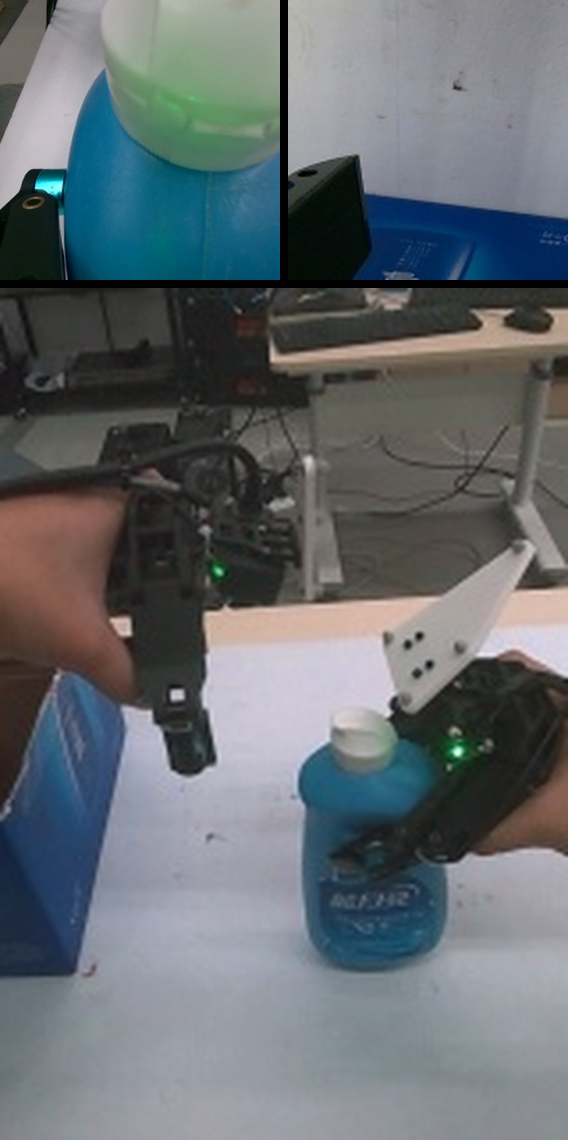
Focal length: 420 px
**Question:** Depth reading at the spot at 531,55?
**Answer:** around 10.4 inches

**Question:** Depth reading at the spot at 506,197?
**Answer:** around 11.6 inches

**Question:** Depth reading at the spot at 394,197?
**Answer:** around 12.5 inches

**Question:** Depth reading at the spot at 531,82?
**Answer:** around 10.6 inches

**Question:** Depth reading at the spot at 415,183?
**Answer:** around 12.2 inches

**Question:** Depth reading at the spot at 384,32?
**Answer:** around 11.2 inches

